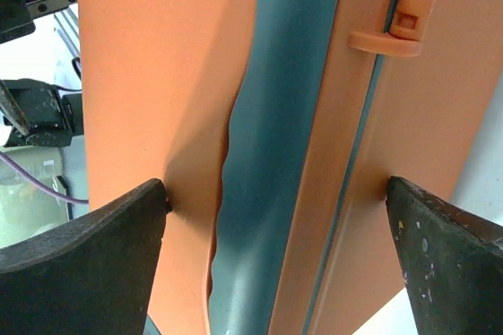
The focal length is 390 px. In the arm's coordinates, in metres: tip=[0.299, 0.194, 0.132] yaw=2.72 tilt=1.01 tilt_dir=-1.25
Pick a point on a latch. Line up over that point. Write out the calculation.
Latch: pixel (395, 43)
Spot straight below the gripper: (277, 183)
Error right in the picture: about 0.047 m
Error up in the picture: about 0.052 m
Picture right, in the arm's axes = (cos(yaw), sin(yaw)) = (cos(2.72), sin(2.72)) = (-0.912, 0.409)
Picture up, in the arm's axes = (-sin(yaw), cos(yaw)) = (-0.409, -0.912)
Move = error right * picture right + error up * picture up = 0.047 * (-0.912, 0.409) + 0.052 * (-0.409, -0.912) = (-0.064, -0.028) m
Goal = tip + move = (0.299, 0.194) + (-0.064, -0.028) = (0.235, 0.166) m
Distance to move = sqrt((-0.064)^2 + (-0.028)^2) = 0.070 m
Lined up to begin with (within 0.02 m)? 0.070 >= 0.02, so no
